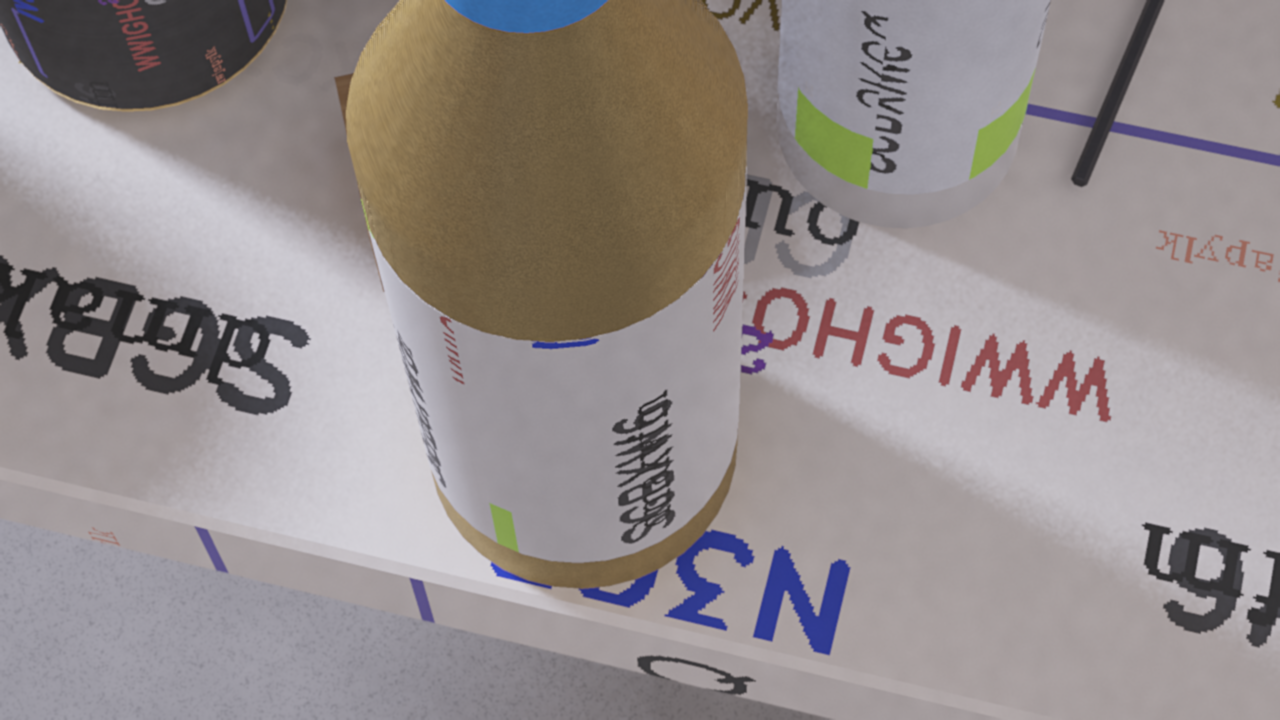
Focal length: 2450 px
1. Range to the spot at (649, 422)? In centimetres, please.
43.1 cm
2. the spot at (435, 280) vs the spot at (894, 93), which is further away
The spot at (894, 93)
3. From where the camera sits, does the spot at (650, 302) lie nearer than the spot at (84, 38)? Yes or no?
Yes
4. In this picture, how far from the camera is the spot at (368, 53)? In centimetres, please.
38.8 cm
